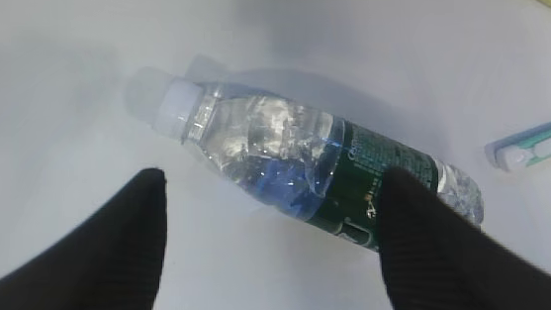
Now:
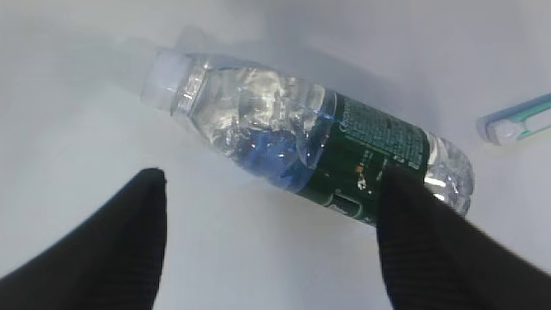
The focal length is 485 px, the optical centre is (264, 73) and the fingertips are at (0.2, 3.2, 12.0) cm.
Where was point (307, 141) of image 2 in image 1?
[316, 169]
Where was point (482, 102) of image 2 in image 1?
[489, 129]
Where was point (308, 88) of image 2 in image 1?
[316, 116]
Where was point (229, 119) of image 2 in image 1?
[238, 146]
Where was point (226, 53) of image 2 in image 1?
[235, 82]
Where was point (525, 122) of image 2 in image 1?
[534, 148]
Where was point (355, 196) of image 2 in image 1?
[365, 225]
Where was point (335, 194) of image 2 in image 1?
[345, 222]
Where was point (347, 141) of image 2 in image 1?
[356, 169]
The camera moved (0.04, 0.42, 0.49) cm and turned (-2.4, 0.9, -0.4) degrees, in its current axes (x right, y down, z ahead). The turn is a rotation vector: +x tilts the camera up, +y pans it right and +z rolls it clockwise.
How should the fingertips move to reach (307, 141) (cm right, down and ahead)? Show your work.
Same point in image 1: (316, 169)
Lens distortion: small
Without the rotation = (316, 169) rotated by (2.4, -0.9, 0.4) degrees = (307, 148)
Shift in y = 148 − 141 = 7 px, too small to triangulate
Depth ≈ 24.4 cm
Right of the camera = (x − centre x) × depth ÷ focal length = (307 − 264) × 24.4 ÷ 485 = 2.2 cm
Down from the camera = (y − centre y) × depth ÷ focal length = (141 − 73) × 24.4 ÷ 485 = 3.4 cm
From the fingertips = (right, down, depth) − fingertips = (2.2, 3.4, 24.4) − (0.2, 3.2, 12.0) = (2.0, 0.2, 12.4) cm
Would closing now pinch that exact spot? no
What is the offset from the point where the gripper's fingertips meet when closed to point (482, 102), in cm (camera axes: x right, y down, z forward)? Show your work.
Same point in image 1: (489, 129)
Lens distortion: small
Without the rotation = (489, 129) rotated by (2.4, -0.9, 0.4) degrees = (479, 110)
Shift in y = 110 − 102 = 8 px, too small to triangulate
Depth ≈ 31.5 cm
Right of the camera ≈ 14.0 cm
Down from the camera ≈ 1.8 cm
From the fingertips = (right, down, depth) − fingertips = (14.0, 1.8, 31.5) − (0.2, 3.2, 12.0) = (13.8, -1.4, 19.5) cm
Would closing now pinch that exact spot? no
